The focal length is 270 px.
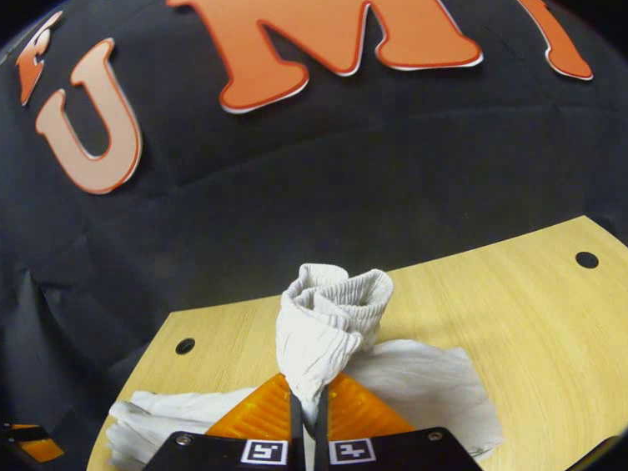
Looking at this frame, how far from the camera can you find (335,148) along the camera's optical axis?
1.126ft

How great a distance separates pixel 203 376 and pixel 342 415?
1.139ft

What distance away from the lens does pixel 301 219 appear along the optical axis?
40.3cm

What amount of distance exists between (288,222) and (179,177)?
19.1 centimetres

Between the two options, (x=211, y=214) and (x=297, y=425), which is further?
(x=211, y=214)

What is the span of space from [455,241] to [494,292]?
0.130m

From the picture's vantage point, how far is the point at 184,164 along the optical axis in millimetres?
359

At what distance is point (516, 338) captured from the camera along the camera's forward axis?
0.230 metres

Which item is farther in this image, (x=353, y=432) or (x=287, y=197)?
(x=287, y=197)

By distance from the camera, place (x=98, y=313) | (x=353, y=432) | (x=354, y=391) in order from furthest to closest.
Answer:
(x=98, y=313)
(x=354, y=391)
(x=353, y=432)

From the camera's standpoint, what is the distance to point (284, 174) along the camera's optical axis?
367 millimetres

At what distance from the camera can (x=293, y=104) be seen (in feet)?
1.017

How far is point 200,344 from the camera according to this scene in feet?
1.334

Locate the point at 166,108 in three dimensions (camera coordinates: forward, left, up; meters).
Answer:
(0.309, 0.213, 0.216)

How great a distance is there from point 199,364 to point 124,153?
16.30 inches

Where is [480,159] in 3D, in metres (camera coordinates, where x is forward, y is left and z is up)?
(0.334, -0.252, 0.134)

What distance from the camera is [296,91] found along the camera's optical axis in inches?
11.74
